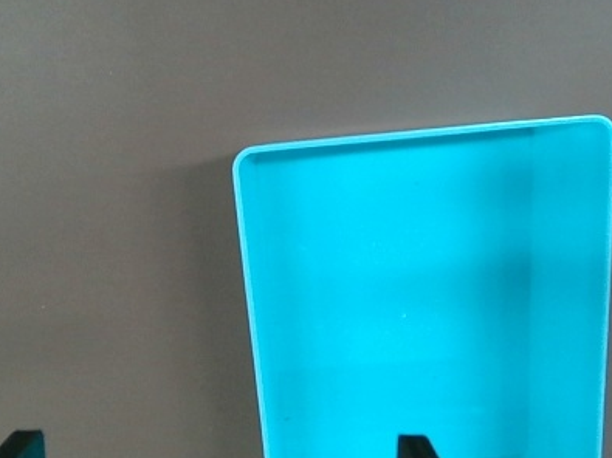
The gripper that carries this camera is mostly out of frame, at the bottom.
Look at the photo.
Query: The turquoise plastic bin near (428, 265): nearer than 30 inches to the end effector's fingertips? True or false?
Result: True.
